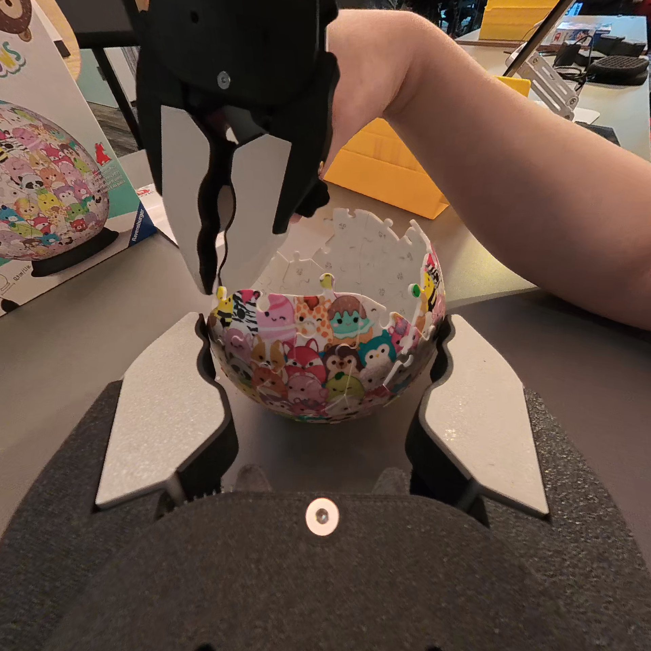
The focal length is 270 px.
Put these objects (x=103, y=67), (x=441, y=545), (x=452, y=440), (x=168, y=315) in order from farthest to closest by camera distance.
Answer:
(x=103, y=67) > (x=168, y=315) > (x=452, y=440) > (x=441, y=545)

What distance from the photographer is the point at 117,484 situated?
57 mm

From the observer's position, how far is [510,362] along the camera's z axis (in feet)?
0.697

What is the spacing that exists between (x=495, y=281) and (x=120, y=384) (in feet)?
0.993

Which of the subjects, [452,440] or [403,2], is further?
[403,2]

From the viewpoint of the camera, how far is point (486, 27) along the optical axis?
128.0 centimetres

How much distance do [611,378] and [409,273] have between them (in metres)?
0.187

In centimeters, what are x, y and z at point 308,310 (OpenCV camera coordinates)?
(-0.6, -0.5, 9.6)

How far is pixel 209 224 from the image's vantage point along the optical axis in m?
0.148

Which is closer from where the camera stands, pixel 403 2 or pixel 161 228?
pixel 161 228

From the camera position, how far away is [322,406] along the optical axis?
0.114 meters

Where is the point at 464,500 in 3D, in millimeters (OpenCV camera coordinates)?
(31, 39, 61)

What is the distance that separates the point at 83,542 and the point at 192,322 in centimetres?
7.3

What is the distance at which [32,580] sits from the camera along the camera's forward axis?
0.044 metres

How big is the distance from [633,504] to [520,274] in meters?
0.167

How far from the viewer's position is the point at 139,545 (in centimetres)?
4.5

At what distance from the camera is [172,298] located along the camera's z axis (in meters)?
0.259
